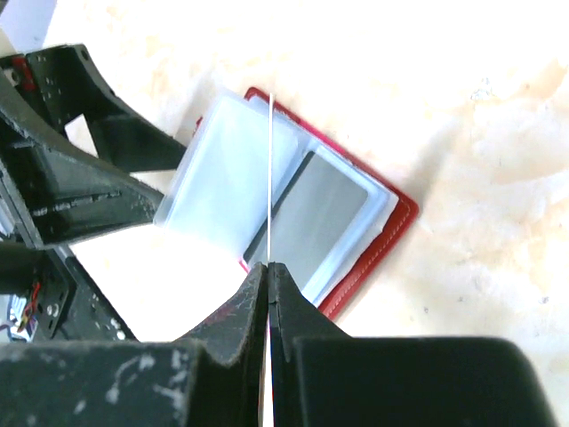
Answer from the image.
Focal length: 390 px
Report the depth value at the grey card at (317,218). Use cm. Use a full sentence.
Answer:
Seen from the camera, the grey card at (317,218) lies at a depth of 22.6 cm.
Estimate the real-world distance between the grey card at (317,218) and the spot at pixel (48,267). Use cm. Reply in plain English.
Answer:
Straight-line distance, the grey card at (317,218) to the spot at pixel (48,267): 36.4 cm.
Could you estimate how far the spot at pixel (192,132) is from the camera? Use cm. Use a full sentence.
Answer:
Measured from the camera, the spot at pixel (192,132) is 32.9 cm away.
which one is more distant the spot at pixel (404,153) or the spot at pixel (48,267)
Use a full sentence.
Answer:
Depth comparison of the spot at pixel (404,153) and the spot at pixel (48,267): the farther is the spot at pixel (48,267).
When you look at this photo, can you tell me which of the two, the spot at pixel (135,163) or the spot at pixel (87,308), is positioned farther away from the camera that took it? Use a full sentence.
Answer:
Between the spot at pixel (87,308) and the spot at pixel (135,163), the one that lies farther from the camera is the spot at pixel (87,308).
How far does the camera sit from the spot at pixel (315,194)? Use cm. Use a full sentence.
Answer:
The spot at pixel (315,194) has a depth from the camera of 23.0 cm.
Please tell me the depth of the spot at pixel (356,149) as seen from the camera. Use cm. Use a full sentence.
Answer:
The spot at pixel (356,149) has a depth from the camera of 23.0 cm.
